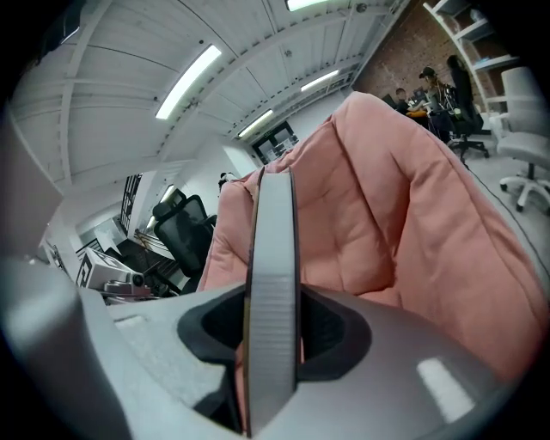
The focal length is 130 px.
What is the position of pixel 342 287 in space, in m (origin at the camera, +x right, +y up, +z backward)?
(0.174, -0.175, -0.297)

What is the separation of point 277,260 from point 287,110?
5.499m

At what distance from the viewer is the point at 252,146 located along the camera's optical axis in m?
4.713

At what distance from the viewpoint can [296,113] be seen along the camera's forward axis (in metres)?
3.920

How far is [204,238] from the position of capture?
1047mm

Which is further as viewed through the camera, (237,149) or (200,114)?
(237,149)

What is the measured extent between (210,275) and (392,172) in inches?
20.49

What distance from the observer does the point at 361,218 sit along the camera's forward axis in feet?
0.917

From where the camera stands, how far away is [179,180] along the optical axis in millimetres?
4012

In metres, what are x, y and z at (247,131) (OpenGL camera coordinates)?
(-0.966, 3.048, -3.884)

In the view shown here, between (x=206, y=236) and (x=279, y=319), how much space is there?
1.159 metres

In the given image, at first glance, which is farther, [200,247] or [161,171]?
[161,171]

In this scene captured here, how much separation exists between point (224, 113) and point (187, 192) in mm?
2970

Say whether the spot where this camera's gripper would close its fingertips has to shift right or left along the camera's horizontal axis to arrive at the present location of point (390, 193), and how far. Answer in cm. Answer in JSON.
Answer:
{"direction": "right", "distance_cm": 22.6}

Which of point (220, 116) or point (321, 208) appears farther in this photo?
point (220, 116)

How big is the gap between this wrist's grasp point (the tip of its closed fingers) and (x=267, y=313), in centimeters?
3.6

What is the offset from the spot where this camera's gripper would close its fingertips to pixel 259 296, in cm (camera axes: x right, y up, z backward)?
(-0.4, 0.4, 3.1)

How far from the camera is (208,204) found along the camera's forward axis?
13.863 feet

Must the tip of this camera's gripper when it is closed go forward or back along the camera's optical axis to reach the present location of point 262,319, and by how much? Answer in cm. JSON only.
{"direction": "back", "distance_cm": 3.7}

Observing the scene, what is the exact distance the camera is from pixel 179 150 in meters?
2.817

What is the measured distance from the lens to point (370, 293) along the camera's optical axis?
24.3 cm

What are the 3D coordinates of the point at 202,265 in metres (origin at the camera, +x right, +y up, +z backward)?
(-0.659, -0.405, -1.035)

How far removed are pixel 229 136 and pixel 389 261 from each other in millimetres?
4871

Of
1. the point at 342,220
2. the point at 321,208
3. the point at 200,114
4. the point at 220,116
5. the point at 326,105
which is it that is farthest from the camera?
the point at 326,105

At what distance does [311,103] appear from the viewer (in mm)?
3641

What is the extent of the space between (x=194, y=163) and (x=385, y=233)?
4.846 meters

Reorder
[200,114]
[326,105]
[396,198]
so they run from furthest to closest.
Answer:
[326,105]
[200,114]
[396,198]
